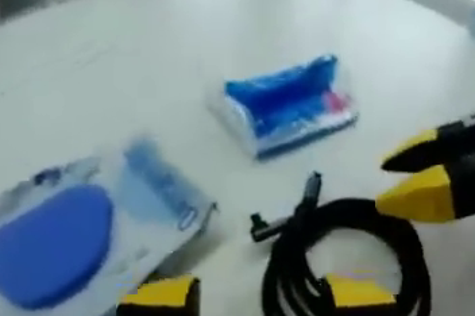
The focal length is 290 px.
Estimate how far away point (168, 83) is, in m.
0.301
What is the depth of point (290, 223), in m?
0.173
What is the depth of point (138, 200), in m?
0.176
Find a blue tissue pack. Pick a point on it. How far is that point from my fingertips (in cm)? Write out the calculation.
Where the fingertips would meet: pixel (251, 269), depth ≈ 12.4 cm
Blue tissue pack: pixel (277, 111), depth ≈ 25.3 cm
Forward = object depth - fingertip depth = 25.3 - 12.4 = 12.9 cm
Right of the fingertips ≈ 2.0 cm
Down from the fingertips ≈ -9.3 cm
Straight-line distance = √(forward² + right² + down²) = √(12.9² + 2.0² + (-9.3)²) = 16.0 cm
